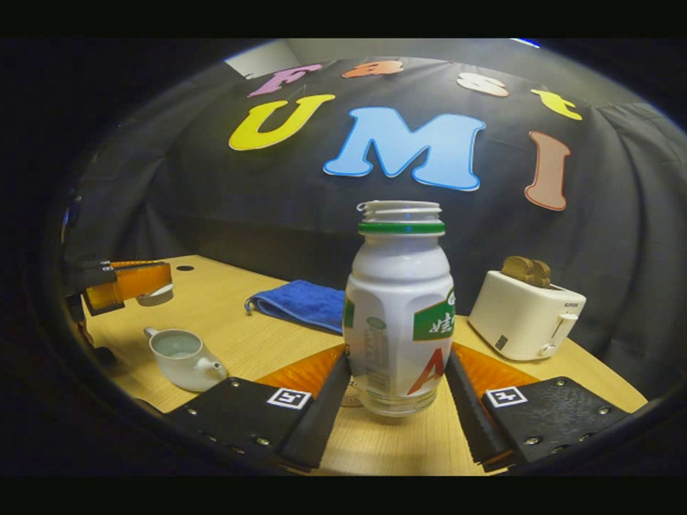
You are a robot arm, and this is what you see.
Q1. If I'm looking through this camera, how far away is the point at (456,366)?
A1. Approx. 92 mm

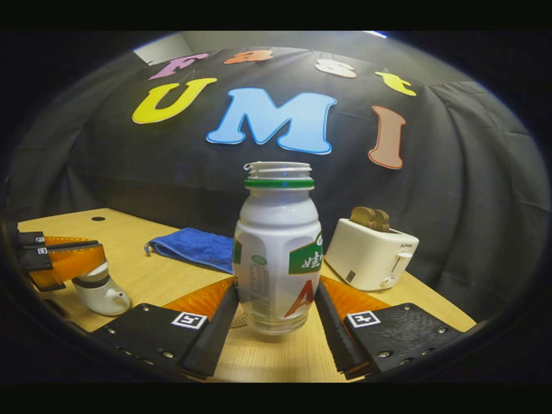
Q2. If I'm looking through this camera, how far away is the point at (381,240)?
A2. Approx. 264 mm

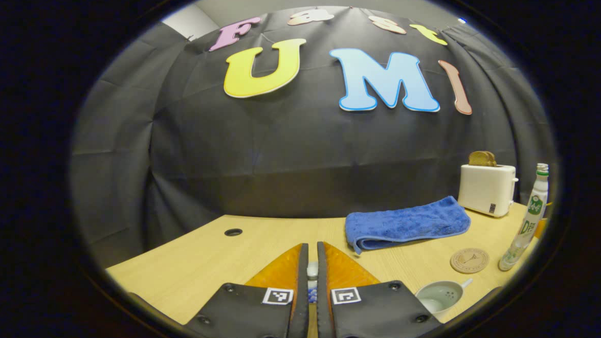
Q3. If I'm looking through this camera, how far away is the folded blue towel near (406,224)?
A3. Approx. 316 mm

